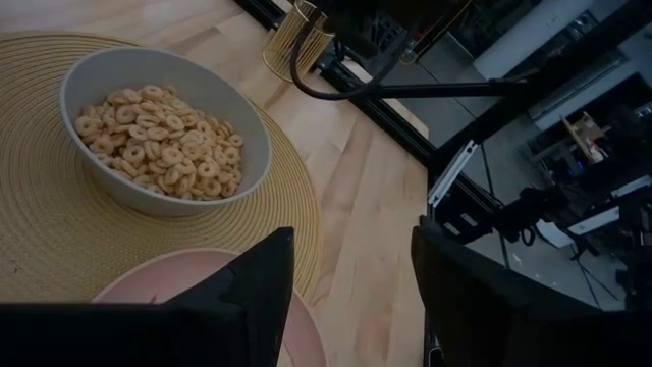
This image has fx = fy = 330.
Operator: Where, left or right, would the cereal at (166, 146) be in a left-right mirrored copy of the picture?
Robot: right
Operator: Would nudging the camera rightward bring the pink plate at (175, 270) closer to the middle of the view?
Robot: no
